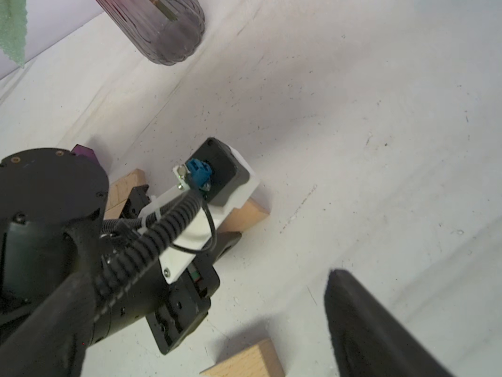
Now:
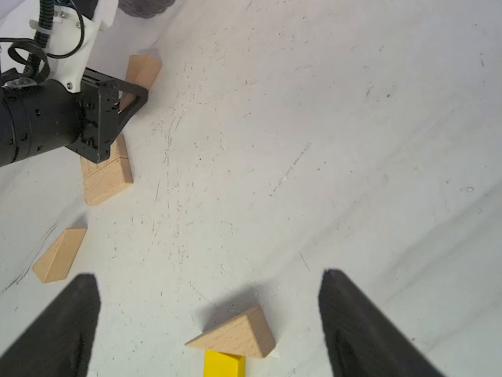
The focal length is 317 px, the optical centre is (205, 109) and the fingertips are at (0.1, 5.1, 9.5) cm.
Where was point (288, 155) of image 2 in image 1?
[296, 195]
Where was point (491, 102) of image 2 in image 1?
[476, 154]
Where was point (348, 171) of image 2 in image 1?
[351, 211]
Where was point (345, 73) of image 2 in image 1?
[347, 123]
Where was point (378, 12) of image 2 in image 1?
[375, 71]
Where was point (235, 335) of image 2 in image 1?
[247, 365]
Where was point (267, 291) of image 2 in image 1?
[277, 324]
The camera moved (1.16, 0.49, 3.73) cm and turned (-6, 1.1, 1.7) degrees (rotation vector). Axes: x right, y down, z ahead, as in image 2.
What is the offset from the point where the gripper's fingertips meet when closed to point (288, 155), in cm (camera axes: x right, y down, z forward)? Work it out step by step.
Match in image 1: (296, 195)
Lens distortion: small
Corrected for the turn = (296, 195) rotated by (6, -1.1, -1.7) degrees = (289, 157)
Disparity in y = 157 - 155 = 2 px, too small to triangulate
Depth ≈ 28.1 cm
Right of the camera ≈ 7.4 cm
Down from the camera ≈ 3.8 cm
Offset = (right, down, depth) - fingertips = (7.4, 3.8, 28.1) - (0.1, 5.1, 9.5) = (7.3, -1.3, 18.6) cm
Between the fingers? no
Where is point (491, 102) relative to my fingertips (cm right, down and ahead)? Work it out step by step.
Match in image 1: (476, 154)
Lens distortion: small
Corrected for the turn = (476, 154) rotated by (6, -1.1, -1.7) degrees = (464, 112)
Disparity in x = 464 - 491 = -27 px
Pixels from centre = 464 - 205 = 259 px
Depth = (focal length * move right - pixels from centre * move ahead) / disparity = (317 * 1.16 - 259 * 3.73) / (-27) = (367.72 - 966.07) / (-27) = -598.35 / (-27) = 22.2 cm
Right of the camera = (x - centre x) * depth / focal length = (491 - 205) * 22.2 / 317 = 20.0 cm
Down from the camera = (y - centre y) * depth / focal length = (102 - 109) * 22.2 / 317 = -0.5 cm
Offset = (right, down, depth) - fingertips = (20.0, -0.5, 22.2) - (0.1, 5.1, 9.5) = (19.9, -5.6, 12.7) cm
Between the fingers? no
